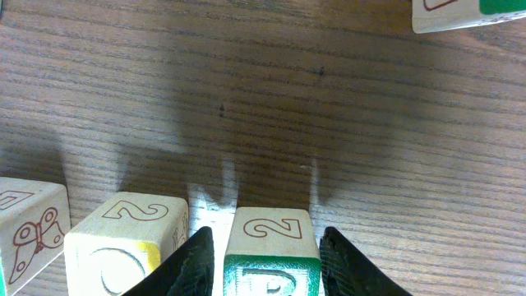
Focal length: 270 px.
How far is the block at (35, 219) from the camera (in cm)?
10.1
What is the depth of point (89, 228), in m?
0.082
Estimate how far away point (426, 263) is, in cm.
11.5
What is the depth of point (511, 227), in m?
0.110
